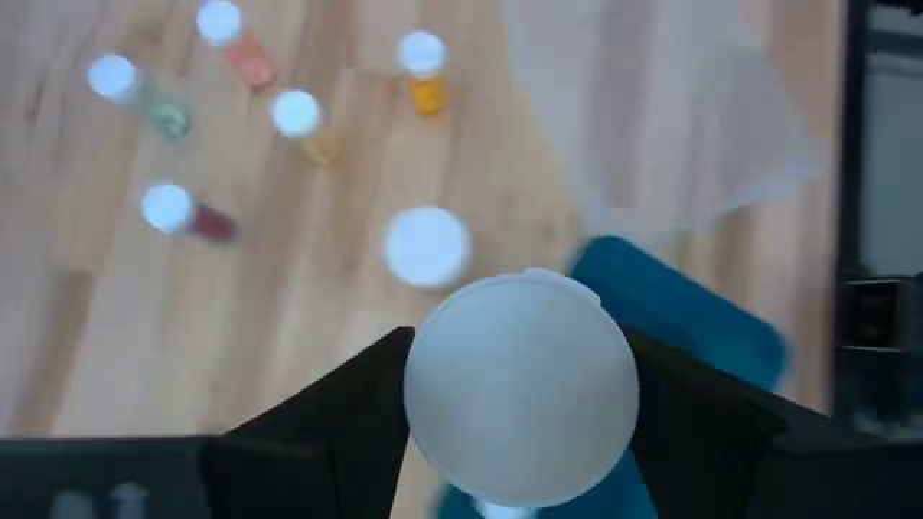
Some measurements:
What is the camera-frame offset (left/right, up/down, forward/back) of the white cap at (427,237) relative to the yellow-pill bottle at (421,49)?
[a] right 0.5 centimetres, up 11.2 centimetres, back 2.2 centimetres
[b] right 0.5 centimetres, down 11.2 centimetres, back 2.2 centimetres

[b] right 0.5 centimetres, down 11.2 centimetres, back 2.2 centimetres

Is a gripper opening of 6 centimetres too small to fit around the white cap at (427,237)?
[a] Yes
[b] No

[b] No

